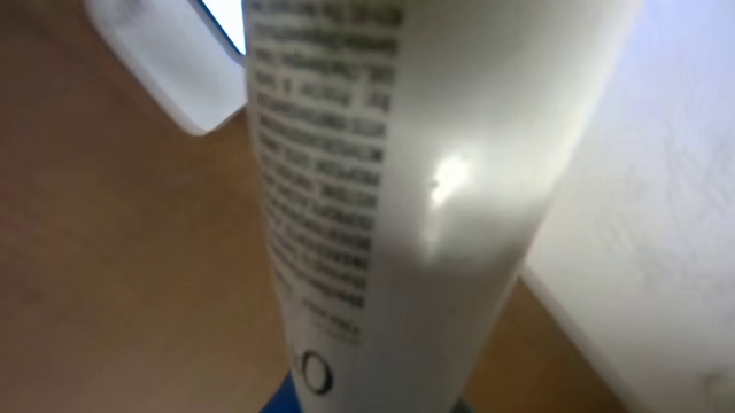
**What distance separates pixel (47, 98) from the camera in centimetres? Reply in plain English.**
It's roughly 19.9 cm from the lens.

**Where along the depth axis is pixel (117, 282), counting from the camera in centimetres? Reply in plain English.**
Estimated at 20.9 cm.

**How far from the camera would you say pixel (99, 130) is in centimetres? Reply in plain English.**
Depth: 21.1 cm.

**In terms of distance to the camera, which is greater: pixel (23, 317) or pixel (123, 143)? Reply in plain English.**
That would be pixel (123, 143).

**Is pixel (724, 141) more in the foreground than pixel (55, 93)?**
nope

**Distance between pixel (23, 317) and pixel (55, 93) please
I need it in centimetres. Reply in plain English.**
My estimate is 11.8 cm.

